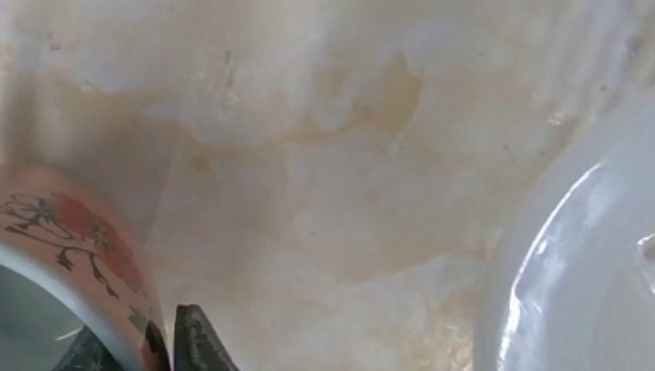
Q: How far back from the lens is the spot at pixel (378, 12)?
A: 19.5 cm
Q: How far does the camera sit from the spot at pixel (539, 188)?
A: 20.1 cm
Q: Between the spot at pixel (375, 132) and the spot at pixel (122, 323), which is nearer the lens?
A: the spot at pixel (122, 323)
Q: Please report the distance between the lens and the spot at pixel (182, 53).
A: 19.7 cm
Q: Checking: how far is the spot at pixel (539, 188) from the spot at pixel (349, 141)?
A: 4.9 cm
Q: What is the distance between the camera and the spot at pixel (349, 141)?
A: 20.1 cm
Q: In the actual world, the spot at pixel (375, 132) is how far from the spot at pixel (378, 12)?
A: 3.0 cm
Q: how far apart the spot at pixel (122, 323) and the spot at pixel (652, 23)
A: 15.0 cm
